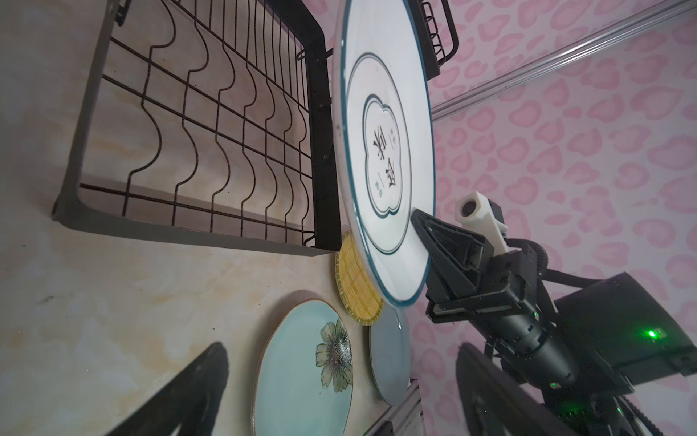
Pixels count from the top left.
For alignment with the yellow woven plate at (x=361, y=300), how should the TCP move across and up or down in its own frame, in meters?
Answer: Shift 0.050 meters right and 0.267 meters down.
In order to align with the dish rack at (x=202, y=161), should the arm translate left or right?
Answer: left
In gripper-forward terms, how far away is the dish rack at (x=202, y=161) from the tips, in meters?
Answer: Close to 0.218 meters.
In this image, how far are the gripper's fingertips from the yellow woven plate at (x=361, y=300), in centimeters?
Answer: approx 40.6 centimeters
